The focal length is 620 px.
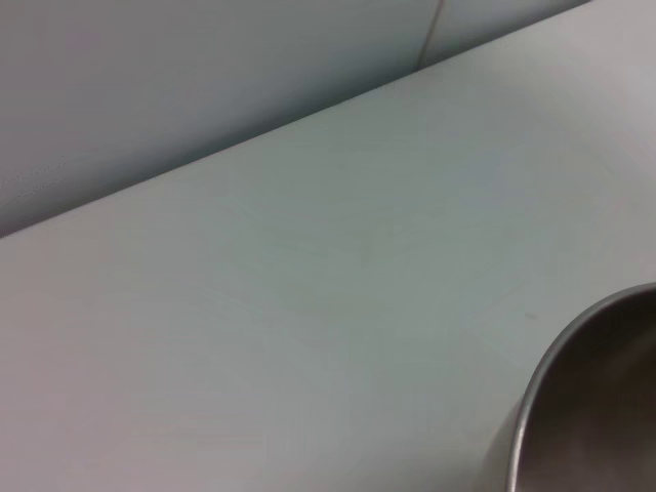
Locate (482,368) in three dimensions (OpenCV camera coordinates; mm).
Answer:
(83, 62, 322)

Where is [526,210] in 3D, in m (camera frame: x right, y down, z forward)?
(0.132, -0.024, 0.403)

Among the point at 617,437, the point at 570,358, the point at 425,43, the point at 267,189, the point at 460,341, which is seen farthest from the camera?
the point at 425,43

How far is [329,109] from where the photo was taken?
17.15 inches

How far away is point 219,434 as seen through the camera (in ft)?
0.91

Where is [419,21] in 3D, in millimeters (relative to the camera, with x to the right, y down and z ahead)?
(74, -172, 475)

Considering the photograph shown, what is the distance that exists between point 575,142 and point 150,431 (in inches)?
13.85

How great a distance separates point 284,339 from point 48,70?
0.560ft

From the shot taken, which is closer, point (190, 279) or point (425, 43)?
point (190, 279)

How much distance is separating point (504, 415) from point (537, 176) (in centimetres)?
18.4

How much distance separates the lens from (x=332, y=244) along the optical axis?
1.174 ft

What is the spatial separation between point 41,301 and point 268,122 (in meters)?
0.20

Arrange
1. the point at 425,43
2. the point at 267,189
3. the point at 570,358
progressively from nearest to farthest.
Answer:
the point at 570,358
the point at 267,189
the point at 425,43

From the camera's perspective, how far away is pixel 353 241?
14.26 inches

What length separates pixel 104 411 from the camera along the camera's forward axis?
275 millimetres

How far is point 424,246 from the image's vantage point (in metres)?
0.37

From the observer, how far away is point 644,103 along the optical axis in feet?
1.66

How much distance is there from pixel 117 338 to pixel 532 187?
0.28 meters

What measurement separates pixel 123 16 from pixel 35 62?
0.152ft

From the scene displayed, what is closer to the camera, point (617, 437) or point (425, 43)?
point (617, 437)

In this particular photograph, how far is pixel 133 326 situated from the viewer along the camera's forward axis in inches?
11.93

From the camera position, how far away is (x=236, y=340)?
0.31 meters

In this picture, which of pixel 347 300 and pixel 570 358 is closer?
pixel 570 358
